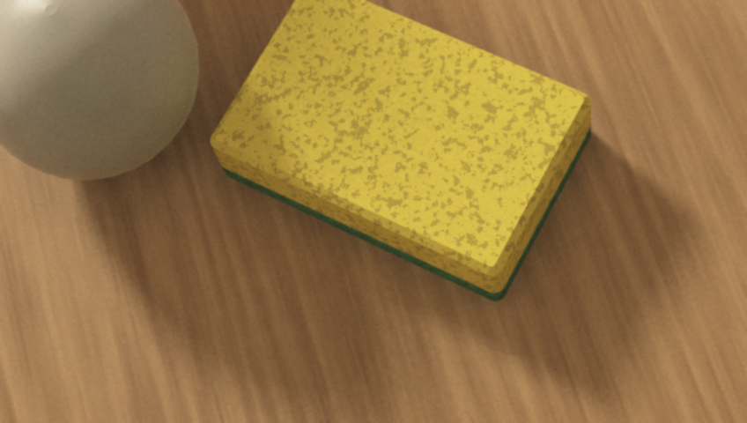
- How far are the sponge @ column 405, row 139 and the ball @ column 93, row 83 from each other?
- approx. 8.9 cm
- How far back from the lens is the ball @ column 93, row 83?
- approx. 46.3 cm
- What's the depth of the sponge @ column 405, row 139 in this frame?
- approx. 48.3 cm
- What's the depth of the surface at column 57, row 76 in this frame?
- approx. 46.1 cm
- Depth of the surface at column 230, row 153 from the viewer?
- approx. 49.0 cm
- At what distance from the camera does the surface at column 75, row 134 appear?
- approx. 46.9 cm
